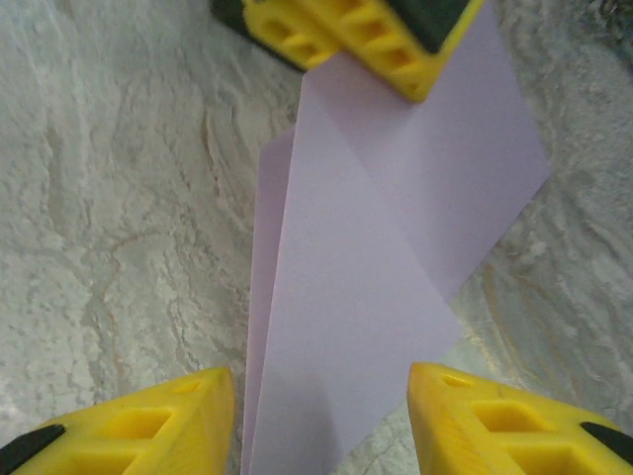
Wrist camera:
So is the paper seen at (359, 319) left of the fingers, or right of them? To grasp the paper seen at (359, 319), the jaws have to slide right.
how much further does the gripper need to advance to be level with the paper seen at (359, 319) In the gripper's forward direction, the gap from the tips to the paper seen at (359, 319) measures 3 cm.
